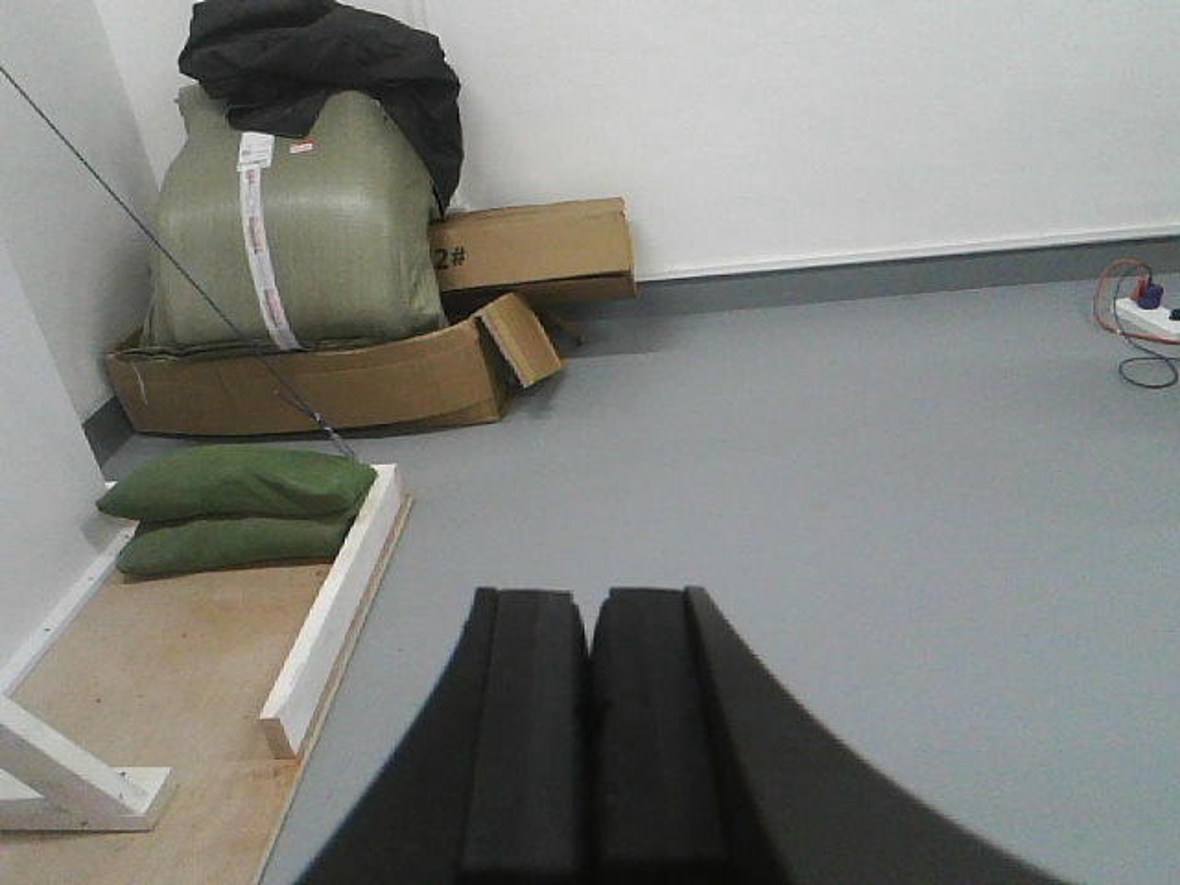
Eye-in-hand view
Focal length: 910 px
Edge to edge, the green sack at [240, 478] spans 13.4 cm.
